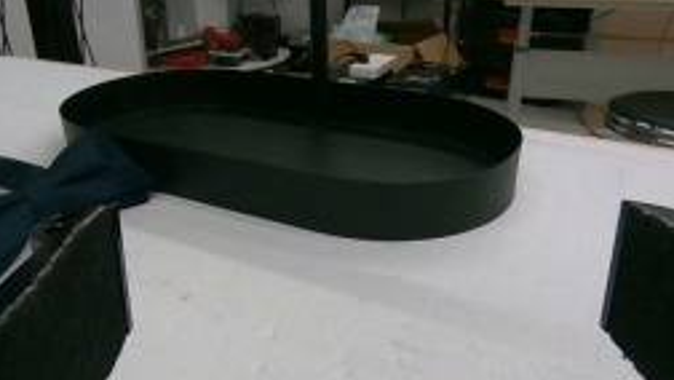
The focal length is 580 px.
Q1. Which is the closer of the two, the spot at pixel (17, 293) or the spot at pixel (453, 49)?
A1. spot at pixel (17, 293)

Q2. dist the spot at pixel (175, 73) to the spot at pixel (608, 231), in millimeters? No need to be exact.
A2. 313

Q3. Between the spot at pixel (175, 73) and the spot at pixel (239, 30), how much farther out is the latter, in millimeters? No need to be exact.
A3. 2672

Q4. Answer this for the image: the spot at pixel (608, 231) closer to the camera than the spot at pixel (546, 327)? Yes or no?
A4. no

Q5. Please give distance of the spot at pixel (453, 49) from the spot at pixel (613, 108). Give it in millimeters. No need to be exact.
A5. 1257

